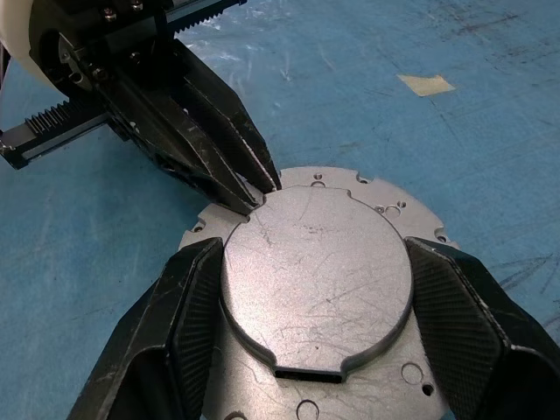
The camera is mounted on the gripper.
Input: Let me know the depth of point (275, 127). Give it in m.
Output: 0.207 m
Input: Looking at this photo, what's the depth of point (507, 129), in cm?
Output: 18.9 cm
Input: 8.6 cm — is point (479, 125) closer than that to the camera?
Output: no
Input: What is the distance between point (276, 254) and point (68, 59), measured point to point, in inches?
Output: 4.0 in
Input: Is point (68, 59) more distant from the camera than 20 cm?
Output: no
